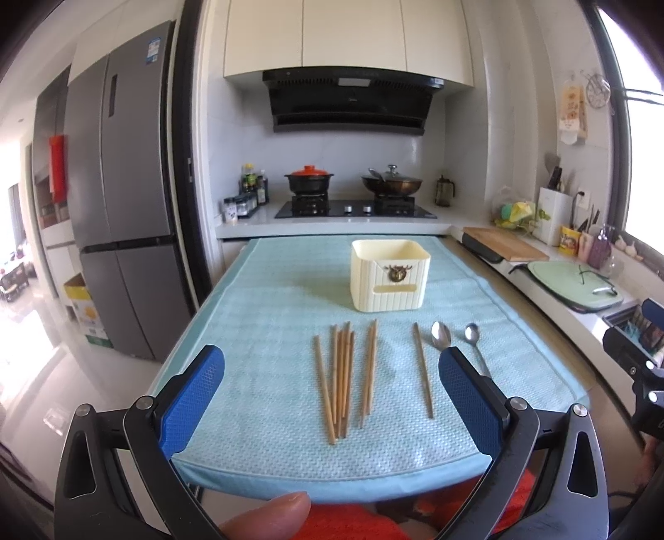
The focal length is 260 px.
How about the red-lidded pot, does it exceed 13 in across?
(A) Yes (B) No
B
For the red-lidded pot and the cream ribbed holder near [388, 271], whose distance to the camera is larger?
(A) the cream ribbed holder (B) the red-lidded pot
B
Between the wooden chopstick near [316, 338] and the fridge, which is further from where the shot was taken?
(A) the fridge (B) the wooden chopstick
A
